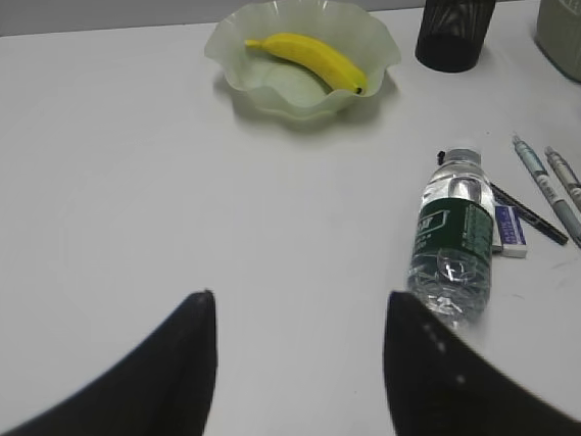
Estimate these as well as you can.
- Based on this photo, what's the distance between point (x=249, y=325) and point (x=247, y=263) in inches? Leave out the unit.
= 2.2
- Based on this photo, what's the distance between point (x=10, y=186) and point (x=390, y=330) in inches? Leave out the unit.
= 18.5
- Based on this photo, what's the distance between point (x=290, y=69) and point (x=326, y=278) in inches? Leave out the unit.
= 11.7
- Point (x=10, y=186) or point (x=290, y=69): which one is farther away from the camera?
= point (x=290, y=69)
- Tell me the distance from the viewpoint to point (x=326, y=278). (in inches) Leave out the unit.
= 16.5
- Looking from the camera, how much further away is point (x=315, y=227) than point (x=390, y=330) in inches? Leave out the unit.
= 13.4
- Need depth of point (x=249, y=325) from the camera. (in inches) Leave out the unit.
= 15.4
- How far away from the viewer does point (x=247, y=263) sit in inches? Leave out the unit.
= 16.8
